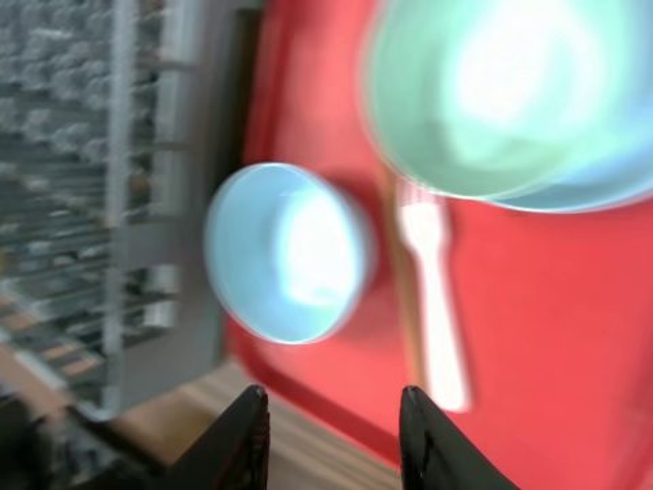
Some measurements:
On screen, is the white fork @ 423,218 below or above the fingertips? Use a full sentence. In the camera image, the white fork @ 423,218 is above the fingertips.
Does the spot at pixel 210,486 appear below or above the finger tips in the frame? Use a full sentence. The spot at pixel 210,486 appears below the finger tips in the frame.
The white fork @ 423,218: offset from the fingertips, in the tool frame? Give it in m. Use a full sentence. Using the gripper's own axes, the move from the fingertips to the white fork @ 423,218 is 0.054 metres to the right, 0.027 metres down and 0.181 metres forward.
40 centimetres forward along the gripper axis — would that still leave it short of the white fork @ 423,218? No
